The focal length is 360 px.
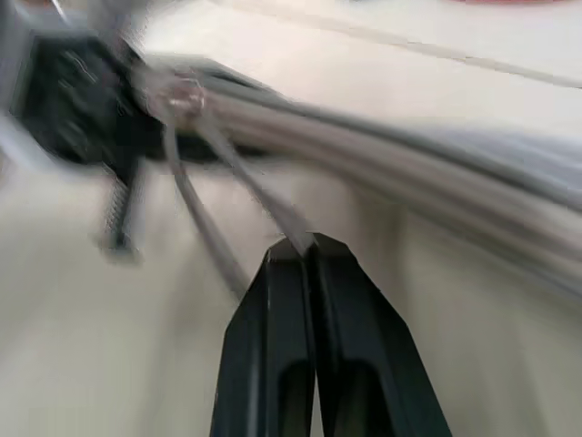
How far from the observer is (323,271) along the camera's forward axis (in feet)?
0.232

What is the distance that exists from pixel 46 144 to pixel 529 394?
0.574 ft

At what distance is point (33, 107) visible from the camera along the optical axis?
0.116 metres

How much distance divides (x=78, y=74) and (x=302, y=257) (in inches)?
3.79

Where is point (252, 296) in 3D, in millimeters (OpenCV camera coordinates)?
(-7, 15, 69)

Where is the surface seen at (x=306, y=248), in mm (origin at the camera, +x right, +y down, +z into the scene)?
(4, 7, 79)

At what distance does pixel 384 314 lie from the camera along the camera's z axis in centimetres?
6.6

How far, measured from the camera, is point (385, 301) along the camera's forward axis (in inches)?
2.66

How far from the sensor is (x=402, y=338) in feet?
0.211

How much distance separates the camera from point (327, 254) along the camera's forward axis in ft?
0.244

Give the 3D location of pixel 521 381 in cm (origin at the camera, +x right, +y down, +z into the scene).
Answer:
(7.3, 5.0, 11.0)

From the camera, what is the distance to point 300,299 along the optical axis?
2.61 inches

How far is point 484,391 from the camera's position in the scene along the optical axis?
110 millimetres

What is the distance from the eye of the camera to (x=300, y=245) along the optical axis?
8.0 centimetres

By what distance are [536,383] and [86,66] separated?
0.567ft
